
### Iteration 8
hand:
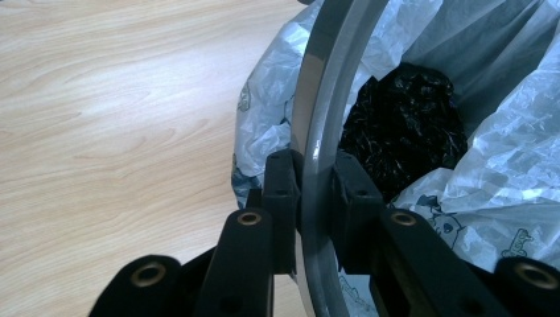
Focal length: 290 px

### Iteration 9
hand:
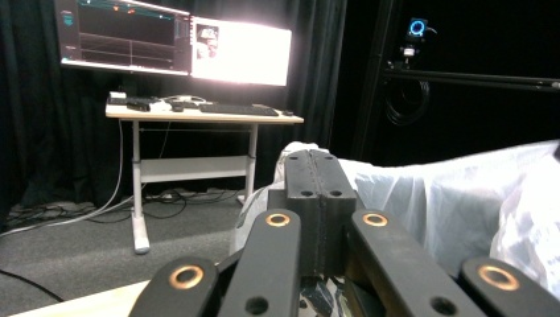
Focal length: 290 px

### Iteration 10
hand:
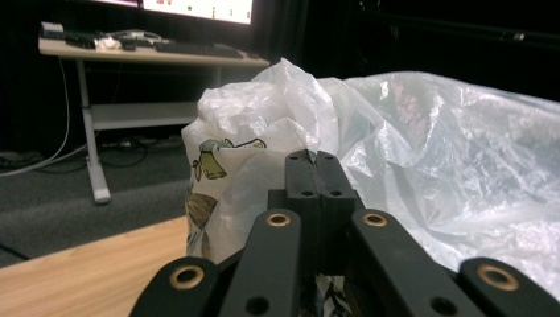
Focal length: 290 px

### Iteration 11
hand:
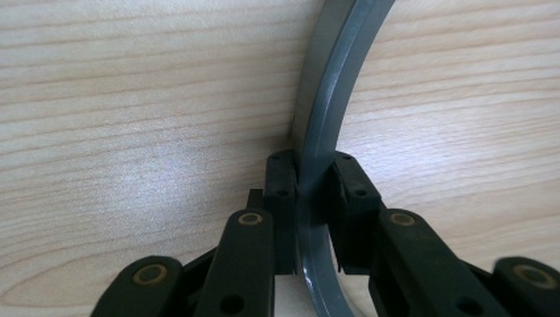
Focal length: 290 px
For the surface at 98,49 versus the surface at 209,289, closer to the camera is the surface at 209,289.
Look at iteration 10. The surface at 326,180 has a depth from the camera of 9.3 cm.
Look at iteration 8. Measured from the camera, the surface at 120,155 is 40.8 cm away.
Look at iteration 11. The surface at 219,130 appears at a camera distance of 10.7 cm.
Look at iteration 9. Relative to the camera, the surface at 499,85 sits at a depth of 96.5 cm.
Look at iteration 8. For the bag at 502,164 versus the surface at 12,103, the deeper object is the surface at 12,103.
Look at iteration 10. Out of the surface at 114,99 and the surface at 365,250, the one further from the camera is the surface at 114,99.
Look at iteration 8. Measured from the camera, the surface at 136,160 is 41.0 cm away.
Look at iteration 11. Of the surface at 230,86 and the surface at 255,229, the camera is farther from the surface at 230,86.
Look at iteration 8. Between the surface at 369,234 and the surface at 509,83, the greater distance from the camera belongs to the surface at 509,83.
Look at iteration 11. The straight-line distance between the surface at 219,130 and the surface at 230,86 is 1.6 cm.
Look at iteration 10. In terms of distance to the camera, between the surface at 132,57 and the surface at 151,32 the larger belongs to the surface at 151,32.
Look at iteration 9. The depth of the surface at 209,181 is 220.9 cm.
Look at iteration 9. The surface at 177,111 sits 139.6 cm from the camera.
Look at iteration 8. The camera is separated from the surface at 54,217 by 39.6 cm.
